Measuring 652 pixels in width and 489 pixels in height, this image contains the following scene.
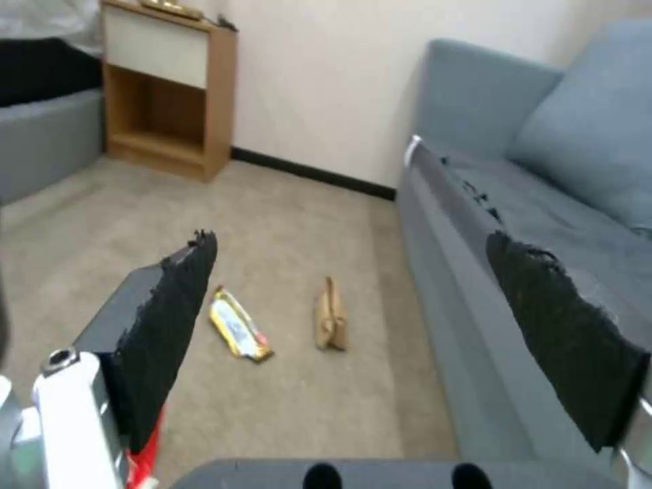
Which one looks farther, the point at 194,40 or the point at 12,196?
the point at 194,40

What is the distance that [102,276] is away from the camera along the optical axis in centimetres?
78.7

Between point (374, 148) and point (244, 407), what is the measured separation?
3.935 ft

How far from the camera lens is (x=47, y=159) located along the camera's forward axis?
40.30 inches

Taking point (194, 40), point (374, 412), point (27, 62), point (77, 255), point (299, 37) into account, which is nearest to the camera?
point (374, 412)

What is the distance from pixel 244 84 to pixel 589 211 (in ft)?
4.430

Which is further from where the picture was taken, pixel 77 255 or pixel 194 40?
pixel 194 40

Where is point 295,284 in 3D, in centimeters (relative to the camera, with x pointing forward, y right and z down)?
(93.9, -8.9, 8.1)

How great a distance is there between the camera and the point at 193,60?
1198mm

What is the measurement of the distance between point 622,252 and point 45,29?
4.996 feet

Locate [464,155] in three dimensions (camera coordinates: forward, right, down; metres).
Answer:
(1.073, 0.450, -0.221)

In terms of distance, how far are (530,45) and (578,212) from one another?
2.951 feet

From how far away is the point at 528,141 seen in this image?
1.221 m

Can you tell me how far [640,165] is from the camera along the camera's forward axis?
0.807 metres

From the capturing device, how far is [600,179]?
886 millimetres

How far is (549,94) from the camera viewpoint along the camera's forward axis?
4.076ft

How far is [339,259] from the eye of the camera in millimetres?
1100

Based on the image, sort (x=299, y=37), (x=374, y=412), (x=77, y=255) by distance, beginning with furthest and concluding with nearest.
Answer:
(x=299, y=37), (x=77, y=255), (x=374, y=412)

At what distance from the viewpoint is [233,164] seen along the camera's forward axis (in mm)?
1588

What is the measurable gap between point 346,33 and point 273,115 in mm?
430

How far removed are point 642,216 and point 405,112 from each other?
0.939 meters

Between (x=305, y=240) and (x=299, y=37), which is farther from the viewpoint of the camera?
(x=299, y=37)

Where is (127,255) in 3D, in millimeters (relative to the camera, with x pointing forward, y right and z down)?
(867, -528, 19)
